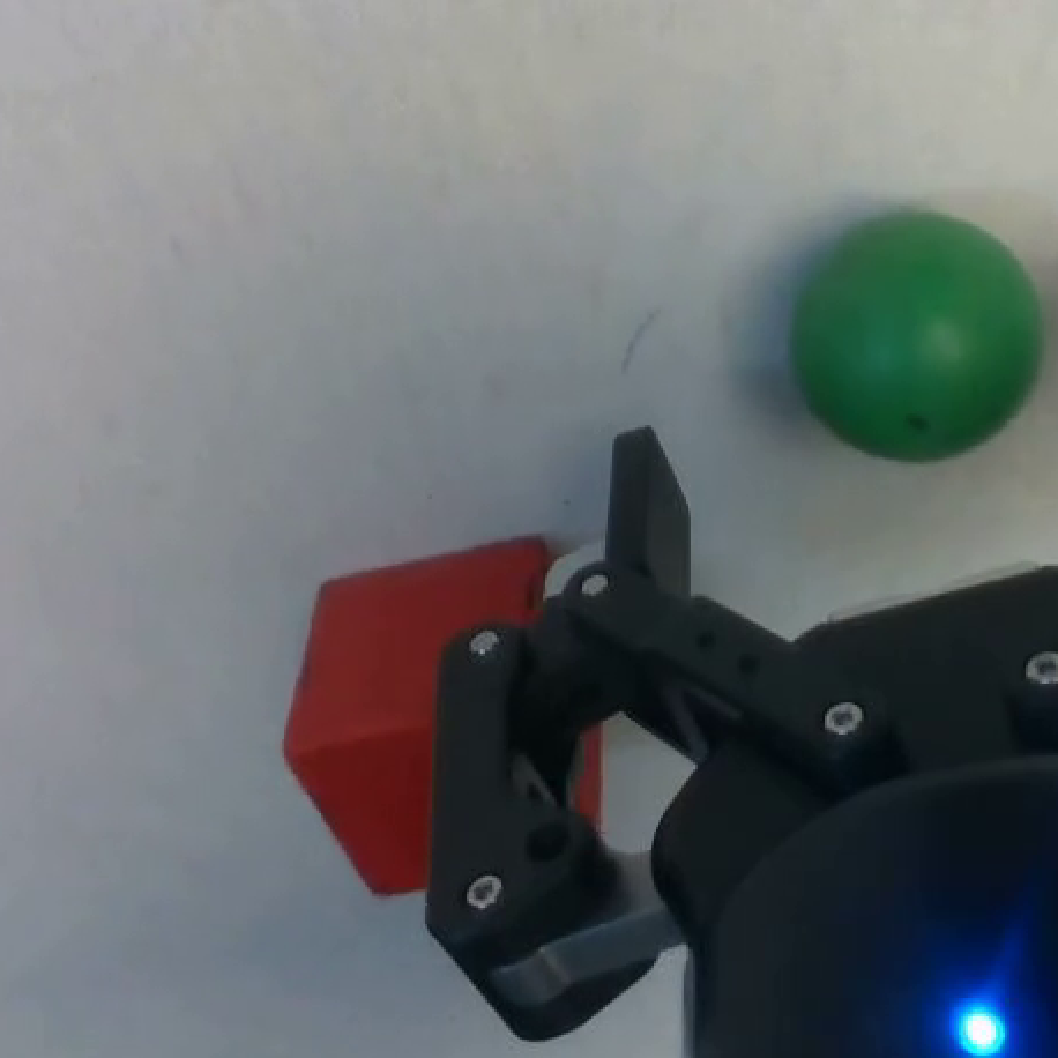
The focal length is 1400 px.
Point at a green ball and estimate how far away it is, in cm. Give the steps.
Pixel: (915, 345)
Edge pixels: (793, 336), (1040, 336)
Size in the image = 1040 − 793 = 247 px
Actual size ≈ 4.2 cm
Distance = focal length × actual size ÷ size in the image = 1400 × 4.2 ÷ 247 = 23.8 cm
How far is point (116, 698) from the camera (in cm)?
32.4
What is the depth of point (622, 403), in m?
0.279
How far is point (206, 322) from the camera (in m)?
0.263
